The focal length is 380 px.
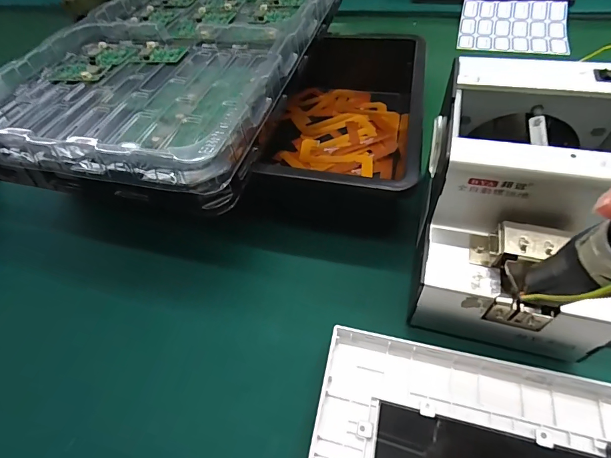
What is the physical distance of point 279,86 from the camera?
37.0 cm

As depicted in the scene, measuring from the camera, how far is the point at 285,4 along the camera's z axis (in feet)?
1.721

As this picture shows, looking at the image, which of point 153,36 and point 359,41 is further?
point 359,41

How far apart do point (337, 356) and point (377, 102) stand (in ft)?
1.184

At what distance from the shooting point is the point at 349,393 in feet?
0.983

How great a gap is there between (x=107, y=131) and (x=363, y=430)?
1.120 feet

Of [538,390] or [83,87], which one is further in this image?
[83,87]

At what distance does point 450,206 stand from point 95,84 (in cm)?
40.8

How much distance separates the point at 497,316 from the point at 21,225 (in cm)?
60.2

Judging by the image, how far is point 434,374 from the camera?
0.999ft

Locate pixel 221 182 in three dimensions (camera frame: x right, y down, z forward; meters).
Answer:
(-0.066, -0.036, 0.290)

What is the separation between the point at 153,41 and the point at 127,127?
183mm

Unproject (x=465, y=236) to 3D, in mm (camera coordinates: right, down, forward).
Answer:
(118, 5, 290)

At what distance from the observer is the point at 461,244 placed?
0.946ft

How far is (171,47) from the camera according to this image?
0.456 m

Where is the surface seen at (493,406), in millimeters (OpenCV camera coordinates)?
(136, 129, 291)

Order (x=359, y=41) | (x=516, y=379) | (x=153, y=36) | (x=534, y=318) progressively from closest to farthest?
(x=534, y=318)
(x=516, y=379)
(x=153, y=36)
(x=359, y=41)

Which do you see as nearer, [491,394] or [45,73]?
[491,394]

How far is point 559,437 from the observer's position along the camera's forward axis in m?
0.279

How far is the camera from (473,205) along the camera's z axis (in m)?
0.288

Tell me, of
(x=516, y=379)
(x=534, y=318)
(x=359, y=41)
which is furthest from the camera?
(x=359, y=41)

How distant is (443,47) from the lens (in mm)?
624

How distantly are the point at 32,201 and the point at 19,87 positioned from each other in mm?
177
